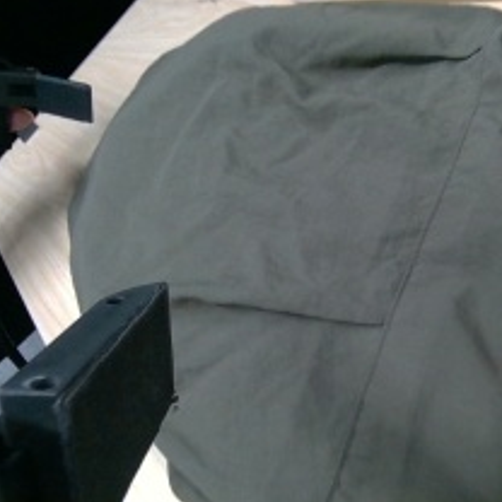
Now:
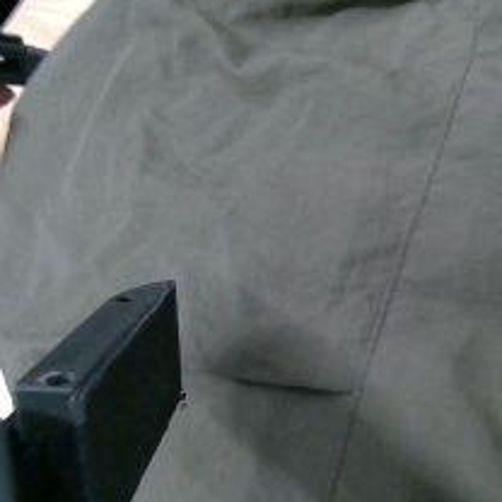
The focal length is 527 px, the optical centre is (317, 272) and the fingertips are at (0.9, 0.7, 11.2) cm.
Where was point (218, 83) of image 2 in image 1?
[286, 112]
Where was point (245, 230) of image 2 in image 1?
[308, 215]
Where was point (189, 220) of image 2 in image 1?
[263, 208]
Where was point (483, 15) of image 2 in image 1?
[486, 76]
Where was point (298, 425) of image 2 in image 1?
[341, 347]
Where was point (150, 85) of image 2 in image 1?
[233, 112]
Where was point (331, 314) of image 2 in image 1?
[370, 274]
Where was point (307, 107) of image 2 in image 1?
[356, 132]
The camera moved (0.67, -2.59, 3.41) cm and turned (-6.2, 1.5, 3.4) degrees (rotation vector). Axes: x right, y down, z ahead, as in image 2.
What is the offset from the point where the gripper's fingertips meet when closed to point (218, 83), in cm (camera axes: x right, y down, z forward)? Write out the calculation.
Match in image 1: (286, 112)
Lens distortion: small
Without the rotation = (286, 112) rotated by (6.2, -1.5, -3.4) degrees = (259, 50)
Disparity in x = 259 - 218 = 41 px
Pixels from centre = 259 - 317 = -58 px
Depth = (focal length · move right - pixels from centre · move ahead) / disparity = (527 · 0.67 - (-58) · 3.41) / 41 = (353.09 - (-197.78)) / 41 = 550.87 / 41 = 13.4 cm
Right of the camera = (x - centre x) · depth / focal length = (218 - 317) · 13.4 / 527 = -2.5 cm
Down from the camera = (y - centre y) · depth / focal length = (83 - 272) · 13.4 / 527 = -4.8 cm
Offset = (right, down, depth) - fingertips = (-2.5, -4.8, 13.4) - (0.9, 0.7, 11.2) = (-3.4, -5.5, 2.2) cm
Is that point where the fingertips would close? no
